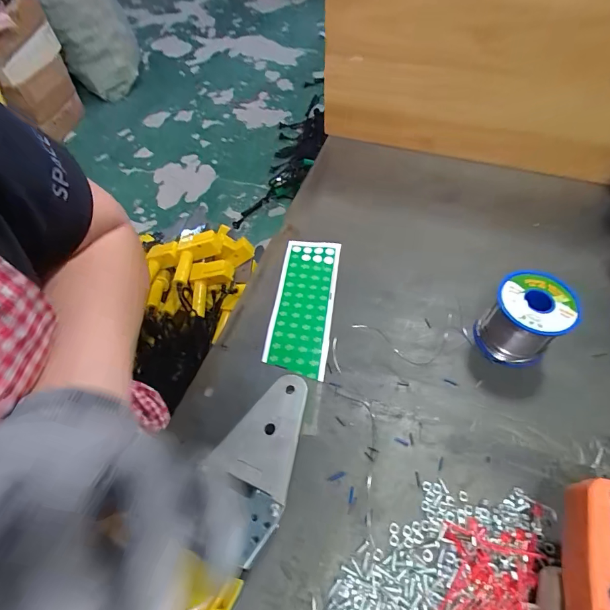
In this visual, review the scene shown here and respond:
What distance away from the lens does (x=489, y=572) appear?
0.261 meters

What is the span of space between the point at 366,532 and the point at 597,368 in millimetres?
264

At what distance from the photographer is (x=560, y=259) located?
1.411ft

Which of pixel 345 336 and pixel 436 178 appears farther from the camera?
pixel 436 178

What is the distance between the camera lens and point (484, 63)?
0.449 m

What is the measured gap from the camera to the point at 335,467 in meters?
0.308

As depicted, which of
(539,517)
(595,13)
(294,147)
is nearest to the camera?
(539,517)

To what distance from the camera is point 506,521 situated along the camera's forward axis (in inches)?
11.05

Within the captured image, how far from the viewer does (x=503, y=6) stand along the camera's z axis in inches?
15.62

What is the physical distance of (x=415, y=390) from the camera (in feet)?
1.137

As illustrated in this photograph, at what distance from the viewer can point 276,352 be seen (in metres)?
0.373

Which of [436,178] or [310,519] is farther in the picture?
[436,178]

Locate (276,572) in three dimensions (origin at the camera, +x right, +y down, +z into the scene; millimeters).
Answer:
(-21, 192, 272)

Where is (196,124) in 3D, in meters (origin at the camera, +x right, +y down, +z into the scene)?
(-0.669, -1.109, 2.328)

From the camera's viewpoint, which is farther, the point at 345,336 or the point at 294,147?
the point at 294,147

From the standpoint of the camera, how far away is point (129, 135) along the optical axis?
2217 mm

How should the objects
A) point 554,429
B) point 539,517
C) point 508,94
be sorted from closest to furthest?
point 539,517 → point 554,429 → point 508,94

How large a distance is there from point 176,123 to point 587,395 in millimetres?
2577

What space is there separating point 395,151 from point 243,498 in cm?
51.2

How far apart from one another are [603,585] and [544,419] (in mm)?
144

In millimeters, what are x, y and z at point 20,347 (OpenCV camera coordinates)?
(-148, 22, 197)

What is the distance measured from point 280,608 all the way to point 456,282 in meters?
0.340

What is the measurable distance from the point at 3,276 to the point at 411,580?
0.311 metres
